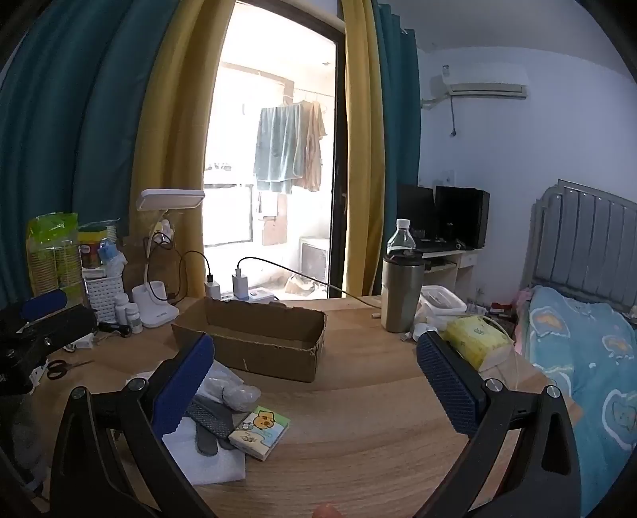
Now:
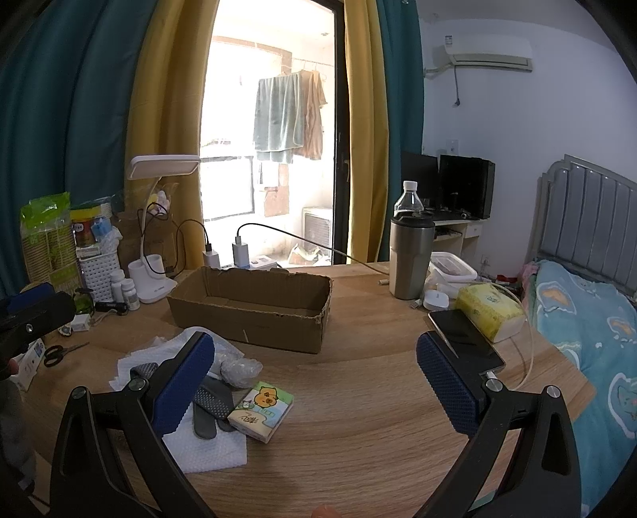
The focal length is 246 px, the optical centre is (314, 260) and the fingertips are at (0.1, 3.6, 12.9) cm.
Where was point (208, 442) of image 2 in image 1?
[210, 458]
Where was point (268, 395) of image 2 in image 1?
[265, 418]
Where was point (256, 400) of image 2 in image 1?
[255, 422]
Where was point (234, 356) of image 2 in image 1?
[235, 382]
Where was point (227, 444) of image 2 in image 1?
[228, 461]
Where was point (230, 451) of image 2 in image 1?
[230, 467]
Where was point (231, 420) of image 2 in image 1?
[231, 440]
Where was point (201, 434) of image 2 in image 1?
[204, 450]
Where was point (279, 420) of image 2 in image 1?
[276, 440]
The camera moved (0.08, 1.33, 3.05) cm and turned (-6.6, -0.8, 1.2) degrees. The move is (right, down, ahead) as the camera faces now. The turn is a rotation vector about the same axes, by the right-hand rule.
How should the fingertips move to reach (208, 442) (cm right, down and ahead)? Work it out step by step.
In image 1: (210, 458)
Lens distortion: too large to triangulate
Depth by eye ≈ 18.3 cm
Right of the camera ≈ -10.9 cm
Down from the camera ≈ 18.6 cm
Offset = (right, down, depth) − fingertips = (-10.9, 18.6, 18.3) − (0.1, 3.6, 12.9) = (-11.0, 15.0, 5.4) cm
Between the fingers? no
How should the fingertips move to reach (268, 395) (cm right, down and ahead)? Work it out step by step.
In image 1: (265, 418)
Lens distortion: too large to triangulate
Depth by eye ≈ 23.6 cm
Right of the camera ≈ -5.1 cm
Down from the camera ≈ 14.7 cm
Offset = (right, down, depth) − fingertips = (-5.1, 14.7, 23.6) − (0.1, 3.6, 12.9) = (-5.2, 11.1, 10.7) cm
Between the fingers? no
